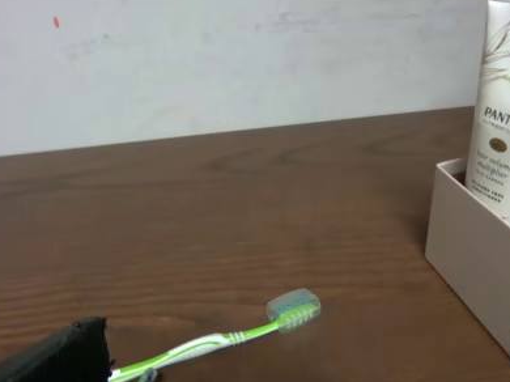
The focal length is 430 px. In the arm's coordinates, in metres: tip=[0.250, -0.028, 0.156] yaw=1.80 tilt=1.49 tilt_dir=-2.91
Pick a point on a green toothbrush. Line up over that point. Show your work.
Green toothbrush: at (294, 308)
Spot straight below the gripper: below the picture
Error right in the picture: about -0.009 m
Error up in the picture: about 0.162 m
Picture right, in the arm's axes = (cos(yaw), sin(yaw)) = (cos(1.80), sin(1.80)) = (-0.227, 0.974)
Picture up, in the arm's axes = (-sin(yaw), cos(yaw)) = (-0.974, -0.227)
Move = error right * picture right + error up * picture up = -0.009 * (-0.227, 0.974) + 0.162 * (-0.974, -0.227) = (-0.156, -0.046) m
Goal = tip + move = (0.250, -0.028) + (-0.156, -0.046) = (0.094, -0.074) m
Distance to move = sqrt((-0.156)^2 + (-0.046)^2) = 0.163 m
Lined up before moving (within 0.02 m)? 0.163 >= 0.02, so no
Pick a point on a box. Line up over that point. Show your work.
Box: at (501, 275)
Spot straight below the gripper: below the picture
Error right in the picture: about 0.124 m
Error up in the picture: about 0.137 m
Picture right, in the arm's axes = (cos(yaw), sin(yaw)) = (cos(1.80), sin(1.80)) = (-0.227, 0.974)
Picture up, in the arm's axes = (-sin(yaw), cos(yaw)) = (-0.974, -0.227)
Move = error right * picture right + error up * picture up = 0.124 * (-0.227, 0.974) + 0.137 * (-0.974, -0.227) = (-0.162, 0.090) m
Goal = tip + move = (0.250, -0.028) + (-0.162, 0.090) = (0.088, 0.062) m
Distance to move = sqrt((-0.162)^2 + 0.090^2) = 0.185 m
Lined up before moving (within 0.02 m)? 0.185 >= 0.02, so no
